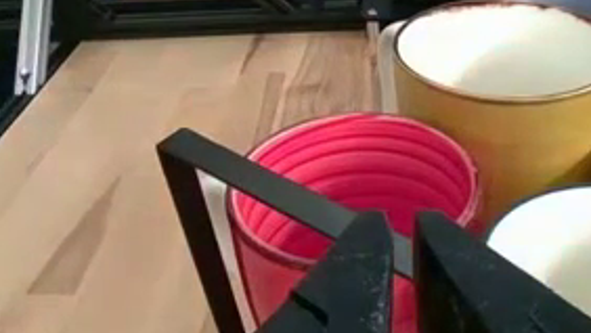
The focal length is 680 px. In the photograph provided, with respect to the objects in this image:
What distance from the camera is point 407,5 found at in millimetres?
655

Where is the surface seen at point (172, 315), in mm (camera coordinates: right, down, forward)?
(-68, 83, 395)

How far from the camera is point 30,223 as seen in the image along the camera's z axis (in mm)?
477

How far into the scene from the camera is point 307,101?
0.571 metres

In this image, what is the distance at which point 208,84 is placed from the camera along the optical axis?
2.012 ft

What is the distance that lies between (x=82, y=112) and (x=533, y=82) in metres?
0.424

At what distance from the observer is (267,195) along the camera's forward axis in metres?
0.182

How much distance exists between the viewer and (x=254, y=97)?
0.584 m

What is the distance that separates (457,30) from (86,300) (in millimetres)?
265

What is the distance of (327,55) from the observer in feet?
2.085

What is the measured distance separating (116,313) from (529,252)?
272 millimetres

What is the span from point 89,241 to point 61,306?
55mm

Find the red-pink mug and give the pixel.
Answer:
(359, 195)

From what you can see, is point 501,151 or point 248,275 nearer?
point 248,275

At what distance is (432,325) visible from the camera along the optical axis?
0.290ft

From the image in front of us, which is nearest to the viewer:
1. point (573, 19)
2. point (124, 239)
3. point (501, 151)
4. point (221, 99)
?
point (501, 151)

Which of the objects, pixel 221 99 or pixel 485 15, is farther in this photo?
pixel 221 99

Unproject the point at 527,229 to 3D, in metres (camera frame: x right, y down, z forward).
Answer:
(0.071, 0.019, 0.204)
